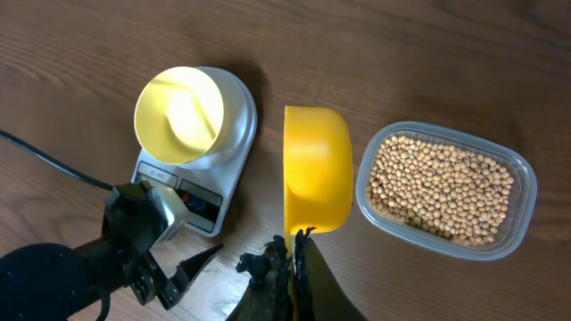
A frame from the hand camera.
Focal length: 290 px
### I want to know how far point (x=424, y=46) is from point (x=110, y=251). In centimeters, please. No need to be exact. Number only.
43

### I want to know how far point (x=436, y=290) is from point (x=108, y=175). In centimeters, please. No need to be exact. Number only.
49

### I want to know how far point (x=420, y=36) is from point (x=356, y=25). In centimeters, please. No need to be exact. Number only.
8

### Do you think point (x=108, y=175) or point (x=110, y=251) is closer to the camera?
point (x=110, y=251)

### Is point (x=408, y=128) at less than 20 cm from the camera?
no

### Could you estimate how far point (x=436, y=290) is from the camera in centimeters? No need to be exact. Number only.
34

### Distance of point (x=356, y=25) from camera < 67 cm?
yes

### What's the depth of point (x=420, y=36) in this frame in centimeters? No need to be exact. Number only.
38

